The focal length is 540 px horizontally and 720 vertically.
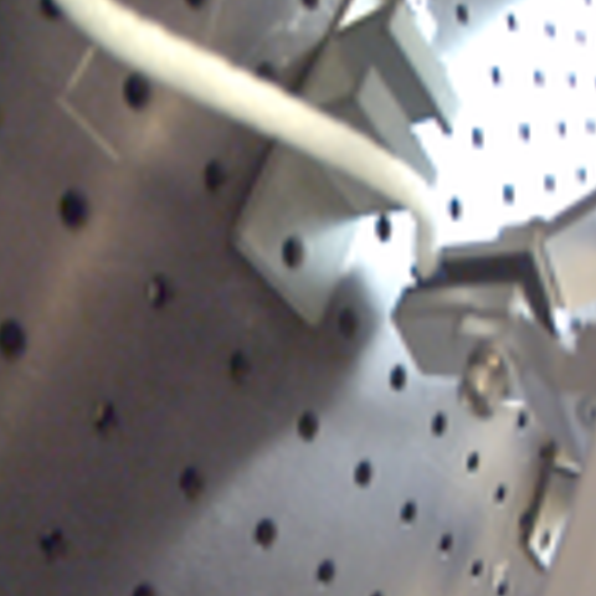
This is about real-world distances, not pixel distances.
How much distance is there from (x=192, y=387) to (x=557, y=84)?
7.45 inches

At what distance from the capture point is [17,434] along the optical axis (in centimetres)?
9.7

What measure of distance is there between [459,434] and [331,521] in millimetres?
57

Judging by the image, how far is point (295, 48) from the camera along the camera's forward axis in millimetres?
133

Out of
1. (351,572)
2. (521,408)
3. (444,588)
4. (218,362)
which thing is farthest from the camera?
(521,408)

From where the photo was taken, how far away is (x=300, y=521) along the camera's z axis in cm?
13.9

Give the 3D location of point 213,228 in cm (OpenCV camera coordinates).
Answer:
(-1.9, -1.2, 12.2)

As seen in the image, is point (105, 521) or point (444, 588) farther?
point (444, 588)

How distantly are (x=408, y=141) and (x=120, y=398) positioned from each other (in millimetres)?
76

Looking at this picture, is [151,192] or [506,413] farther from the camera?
[506,413]

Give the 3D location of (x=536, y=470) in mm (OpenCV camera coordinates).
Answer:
(102, 55, 212)

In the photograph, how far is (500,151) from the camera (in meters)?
0.187

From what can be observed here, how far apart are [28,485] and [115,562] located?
24mm

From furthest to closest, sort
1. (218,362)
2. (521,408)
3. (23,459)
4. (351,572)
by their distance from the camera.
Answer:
(521,408)
(351,572)
(218,362)
(23,459)

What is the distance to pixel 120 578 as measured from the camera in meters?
0.110

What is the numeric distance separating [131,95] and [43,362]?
0.051m

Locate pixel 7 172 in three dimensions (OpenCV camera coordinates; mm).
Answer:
(-57, -19, 95)

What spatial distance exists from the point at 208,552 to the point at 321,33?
104mm

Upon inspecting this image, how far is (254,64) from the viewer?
12.7 cm

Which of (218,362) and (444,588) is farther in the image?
(444,588)

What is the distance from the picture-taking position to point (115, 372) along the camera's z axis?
0.359ft

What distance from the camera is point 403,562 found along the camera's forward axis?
16.3 cm

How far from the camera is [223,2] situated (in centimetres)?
12.1
